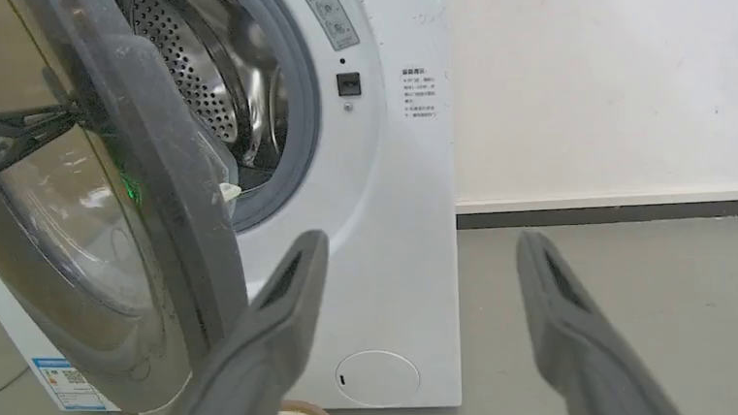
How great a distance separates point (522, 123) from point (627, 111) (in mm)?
212

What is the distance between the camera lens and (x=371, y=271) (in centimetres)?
54.8

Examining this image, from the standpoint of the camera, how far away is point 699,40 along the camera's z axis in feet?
2.752

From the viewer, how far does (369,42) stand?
440 mm

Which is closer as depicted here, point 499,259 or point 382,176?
point 382,176

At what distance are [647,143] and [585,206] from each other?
179mm

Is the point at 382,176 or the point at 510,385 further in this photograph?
the point at 510,385

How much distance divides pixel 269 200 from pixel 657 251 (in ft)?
2.693

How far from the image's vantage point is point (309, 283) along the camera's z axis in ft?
0.321

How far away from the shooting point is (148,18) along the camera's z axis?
84.0 cm

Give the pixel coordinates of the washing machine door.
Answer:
(37, 232)

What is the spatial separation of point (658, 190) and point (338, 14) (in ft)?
2.849

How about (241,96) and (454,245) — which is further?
(241,96)

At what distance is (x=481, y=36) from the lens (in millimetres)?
887

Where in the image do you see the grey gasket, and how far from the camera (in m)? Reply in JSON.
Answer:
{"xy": [302, 102], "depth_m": 0.477}

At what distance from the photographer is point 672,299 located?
812 millimetres

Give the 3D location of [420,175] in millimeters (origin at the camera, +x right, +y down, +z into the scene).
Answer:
(52, -31, 481)

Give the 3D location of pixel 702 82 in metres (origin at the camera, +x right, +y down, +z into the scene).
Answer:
(0.655, -0.246, 0.873)

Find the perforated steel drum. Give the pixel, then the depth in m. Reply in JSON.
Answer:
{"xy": [201, 68], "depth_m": 0.865}

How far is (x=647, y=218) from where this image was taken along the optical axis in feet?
3.342
